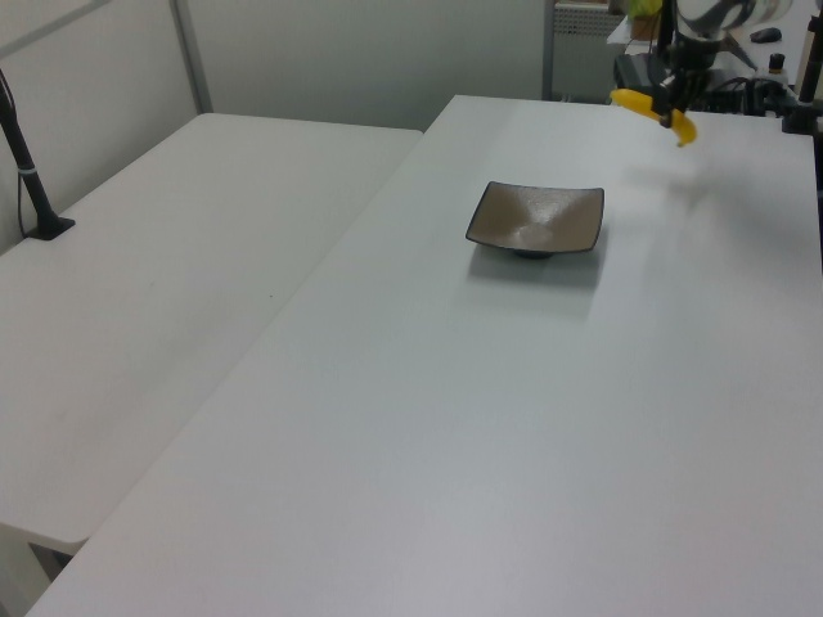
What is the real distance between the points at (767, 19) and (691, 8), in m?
0.134
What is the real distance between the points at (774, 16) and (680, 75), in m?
0.188
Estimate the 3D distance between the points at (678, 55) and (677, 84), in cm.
4.9
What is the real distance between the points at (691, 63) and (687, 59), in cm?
0.9
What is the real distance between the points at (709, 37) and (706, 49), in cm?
2.4
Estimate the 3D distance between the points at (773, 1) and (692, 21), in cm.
12.1
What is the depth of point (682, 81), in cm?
137.0
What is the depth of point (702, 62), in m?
1.332
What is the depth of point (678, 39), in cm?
133.5
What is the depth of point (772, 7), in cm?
117.5
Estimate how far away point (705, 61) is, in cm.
133.1
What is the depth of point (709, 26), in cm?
116.6
